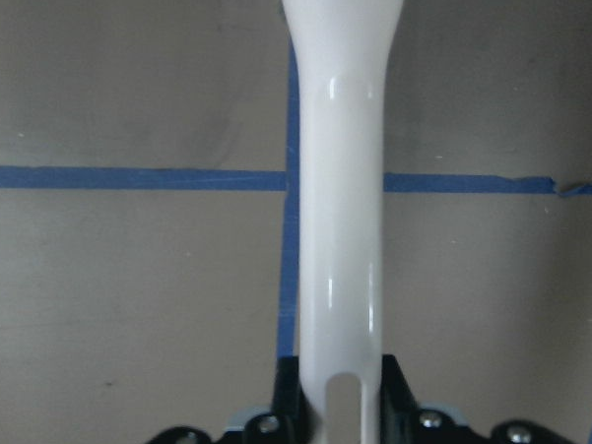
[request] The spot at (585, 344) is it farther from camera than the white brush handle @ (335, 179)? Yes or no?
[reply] Yes.
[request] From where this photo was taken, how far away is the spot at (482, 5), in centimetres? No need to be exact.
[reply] 22
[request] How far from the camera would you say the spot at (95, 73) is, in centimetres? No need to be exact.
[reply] 20
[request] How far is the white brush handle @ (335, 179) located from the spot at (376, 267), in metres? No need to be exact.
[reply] 0.03
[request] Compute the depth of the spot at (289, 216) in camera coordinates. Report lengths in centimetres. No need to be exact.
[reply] 23
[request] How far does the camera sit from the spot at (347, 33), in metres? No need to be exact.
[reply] 0.12
